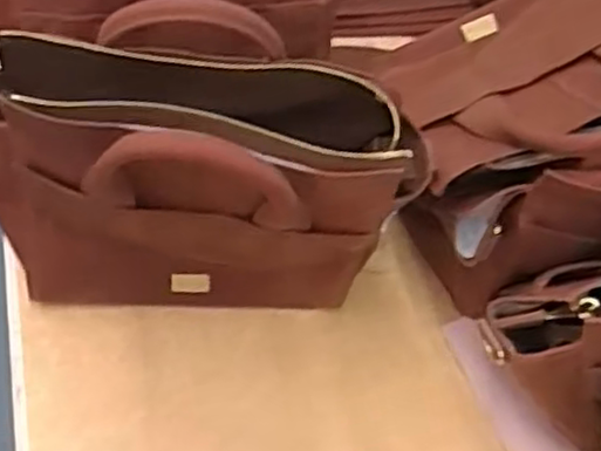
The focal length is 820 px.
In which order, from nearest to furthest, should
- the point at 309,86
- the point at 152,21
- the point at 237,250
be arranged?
the point at 152,21, the point at 309,86, the point at 237,250

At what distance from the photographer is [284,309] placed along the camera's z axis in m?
0.633

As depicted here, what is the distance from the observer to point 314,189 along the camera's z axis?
1.517ft

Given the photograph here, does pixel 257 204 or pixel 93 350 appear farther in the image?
pixel 93 350

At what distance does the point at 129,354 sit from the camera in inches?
23.19

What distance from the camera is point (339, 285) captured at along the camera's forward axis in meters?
0.594

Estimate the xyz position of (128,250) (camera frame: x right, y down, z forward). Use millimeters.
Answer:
(-122, 18, 576)

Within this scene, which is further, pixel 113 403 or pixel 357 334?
pixel 357 334

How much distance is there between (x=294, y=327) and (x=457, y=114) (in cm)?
20.2

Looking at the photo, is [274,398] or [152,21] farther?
[274,398]

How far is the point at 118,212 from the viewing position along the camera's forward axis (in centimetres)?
51.6

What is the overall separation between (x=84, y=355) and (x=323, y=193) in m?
0.235

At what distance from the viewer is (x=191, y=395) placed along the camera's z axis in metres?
0.578

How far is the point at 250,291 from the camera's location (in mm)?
620

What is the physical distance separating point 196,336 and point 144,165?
19.5cm

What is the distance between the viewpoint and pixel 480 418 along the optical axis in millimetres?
615

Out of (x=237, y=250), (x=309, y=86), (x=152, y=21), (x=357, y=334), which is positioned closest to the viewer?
(x=152, y=21)

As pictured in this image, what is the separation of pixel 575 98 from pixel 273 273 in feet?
0.782

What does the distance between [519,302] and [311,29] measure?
281 mm

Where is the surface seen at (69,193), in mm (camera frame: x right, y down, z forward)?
(-144, -20, 503)

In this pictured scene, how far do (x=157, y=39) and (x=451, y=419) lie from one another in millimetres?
348

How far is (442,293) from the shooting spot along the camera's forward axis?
66.3cm

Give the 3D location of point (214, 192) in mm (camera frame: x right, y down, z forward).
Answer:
(-50, -19, 471)
